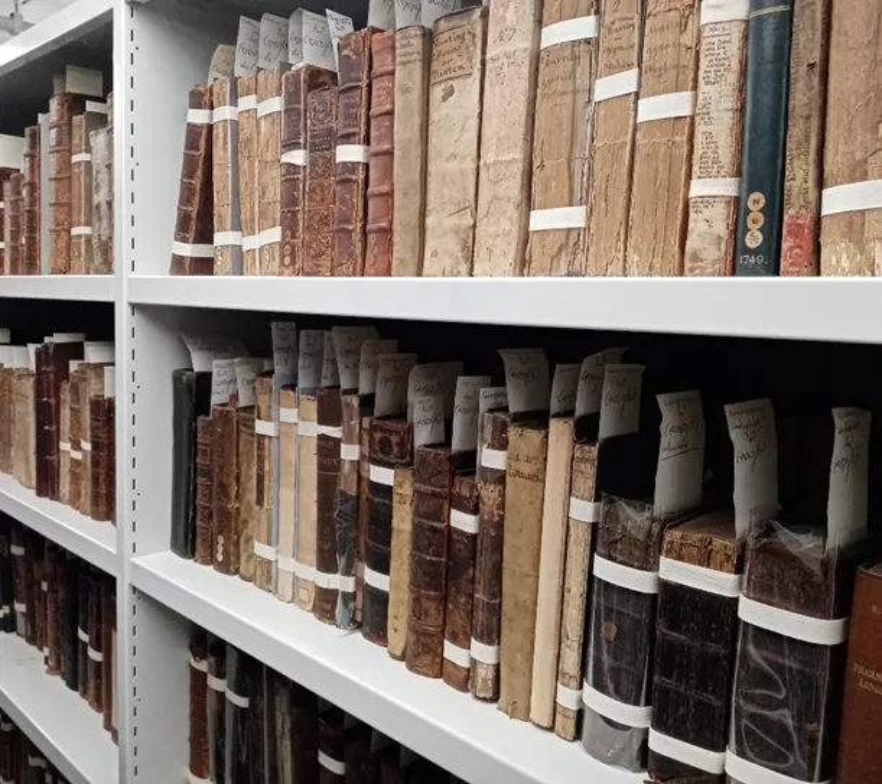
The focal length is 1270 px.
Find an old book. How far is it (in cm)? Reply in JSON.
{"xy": [452, 143], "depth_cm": 91.0}
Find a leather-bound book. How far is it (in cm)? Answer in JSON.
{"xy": [490, 556], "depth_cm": 92.3}
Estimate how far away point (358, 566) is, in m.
1.052
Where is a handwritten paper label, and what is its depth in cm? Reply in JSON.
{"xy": [754, 461], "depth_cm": 80.1}
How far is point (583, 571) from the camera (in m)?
0.865
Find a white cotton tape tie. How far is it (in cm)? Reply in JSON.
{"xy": [793, 623], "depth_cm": 74.9}
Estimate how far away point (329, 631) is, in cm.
105.5
